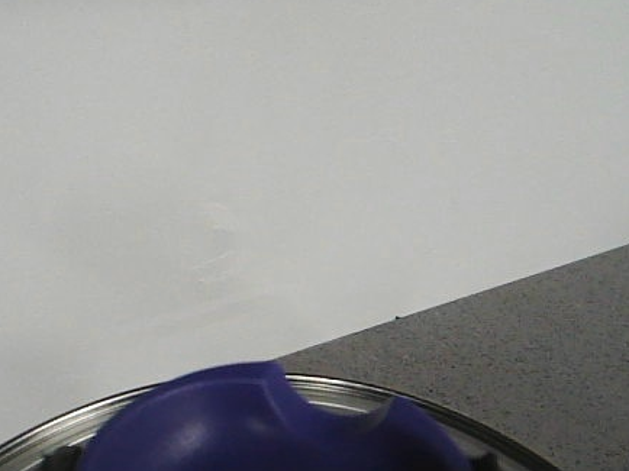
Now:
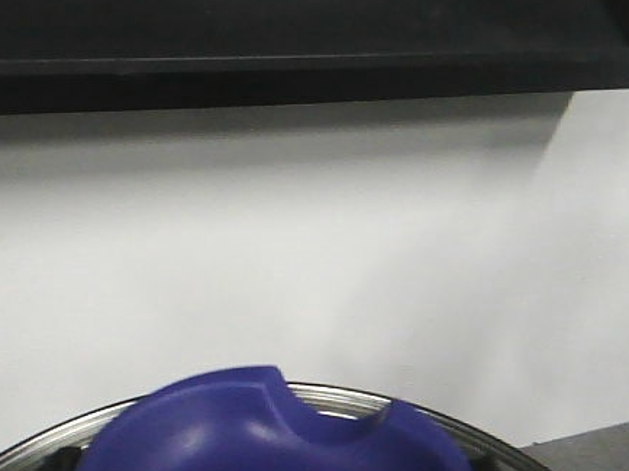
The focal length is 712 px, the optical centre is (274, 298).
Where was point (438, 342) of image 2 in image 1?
[262, 190]
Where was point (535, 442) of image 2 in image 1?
[398, 316]
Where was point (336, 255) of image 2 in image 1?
[95, 60]
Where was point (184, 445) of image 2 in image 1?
moved
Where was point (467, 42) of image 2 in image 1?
out of view
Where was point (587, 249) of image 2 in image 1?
[444, 60]
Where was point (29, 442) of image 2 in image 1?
moved
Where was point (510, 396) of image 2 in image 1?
[362, 257]
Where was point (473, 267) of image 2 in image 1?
[297, 82]
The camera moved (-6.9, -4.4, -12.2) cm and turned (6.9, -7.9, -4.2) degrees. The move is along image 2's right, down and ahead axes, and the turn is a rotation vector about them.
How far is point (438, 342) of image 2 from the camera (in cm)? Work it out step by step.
Match in image 1: (262, 190)
Lens distortion: small
Corrected for the turn = (262, 190) rotated by (-6.9, 7.9, 4.2) degrees = (365, 279)
Shift in x = 365 - 438 = -73 px
Pixels from centre = 365 - 274 = 91 px
Depth = (focal length · move right - pixels from centre · move ahead) / shift = (712 · (-6.9) - 91 · (-12.2)) / (-73) = (-4912.8 - (-1110.2)) / (-73) = -3802.6 / (-73) = 52.1 cm
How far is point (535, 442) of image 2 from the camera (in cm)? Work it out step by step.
Match in image 1: (398, 316)
Lens distortion: small
Corrected for the turn = (398, 316) rotated by (-6.9, 7.9, 4.2) degrees = (499, 418)
Shift in x = 499 - 535 = -36 px
Pixels from centre = 499 - 274 = 225 px
Depth = (focal length · move right - pixels from centre · move ahead) / shift = (712 · (-6.9) - 225 · (-12.2)) / (-36) = (-4912.8 - (-2745)) / (-36) = -2167.8 / (-36) = 60.2 cm
